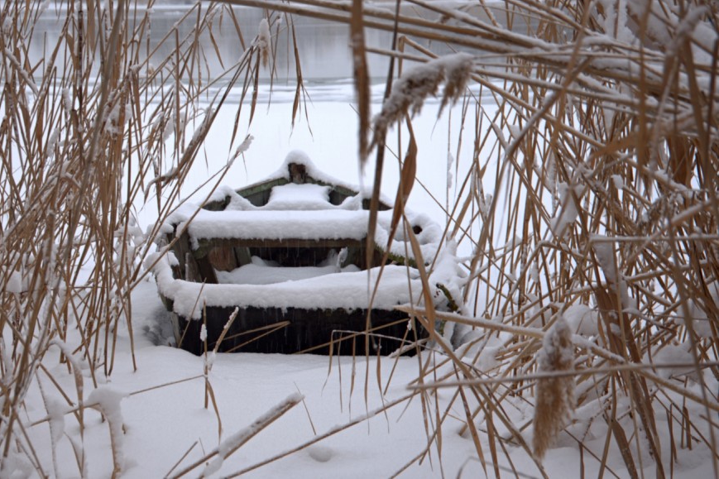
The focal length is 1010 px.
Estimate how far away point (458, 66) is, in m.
1.816
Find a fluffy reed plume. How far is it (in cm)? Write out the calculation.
Position in the image: (554, 387)
Edges: (541, 458), (561, 316)
Apparent span = √((561 − 541)² + (458 − 316)²) = 143 px
Actual span ≈ 26.6 cm
Depth = focal length × actual span / apparent span = 1010 × 26.6 / 143 = 187.9 cm
